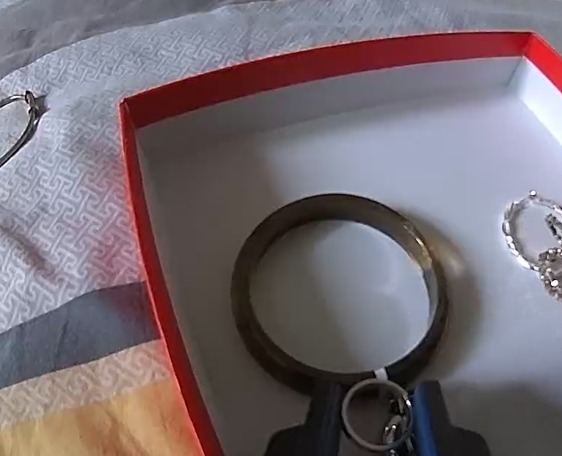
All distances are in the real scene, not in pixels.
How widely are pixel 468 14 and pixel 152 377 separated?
30.4 centimetres

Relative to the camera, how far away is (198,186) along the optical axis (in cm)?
17.8

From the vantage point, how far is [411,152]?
19.2cm

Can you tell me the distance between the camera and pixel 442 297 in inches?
5.57

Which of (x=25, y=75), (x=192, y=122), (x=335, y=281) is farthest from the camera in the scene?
(x=25, y=75)

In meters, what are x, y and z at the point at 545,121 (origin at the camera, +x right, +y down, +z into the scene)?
(0.137, -0.061, 0.207)

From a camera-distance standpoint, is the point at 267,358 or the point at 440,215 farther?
the point at 440,215

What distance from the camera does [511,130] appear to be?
206 millimetres

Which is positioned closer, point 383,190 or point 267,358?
point 267,358

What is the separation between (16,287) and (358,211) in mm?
135

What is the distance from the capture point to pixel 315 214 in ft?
0.554

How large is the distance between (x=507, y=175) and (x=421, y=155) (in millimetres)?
42

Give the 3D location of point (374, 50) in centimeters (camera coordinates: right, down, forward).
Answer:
(3.8, -7.8, 18.4)

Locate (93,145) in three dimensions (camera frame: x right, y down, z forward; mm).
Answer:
(-87, -39, 193)

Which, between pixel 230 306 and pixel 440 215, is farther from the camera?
pixel 440 215

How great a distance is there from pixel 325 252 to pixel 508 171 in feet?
0.324

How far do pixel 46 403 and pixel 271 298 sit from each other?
8.5cm

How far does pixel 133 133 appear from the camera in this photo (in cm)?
16.1

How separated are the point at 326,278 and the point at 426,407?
0.066m

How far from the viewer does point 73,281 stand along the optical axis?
15.1 cm

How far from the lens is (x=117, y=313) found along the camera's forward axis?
14.4 centimetres

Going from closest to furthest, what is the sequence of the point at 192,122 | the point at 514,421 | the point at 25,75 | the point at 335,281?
the point at 514,421, the point at 335,281, the point at 192,122, the point at 25,75

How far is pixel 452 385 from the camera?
0.428 ft
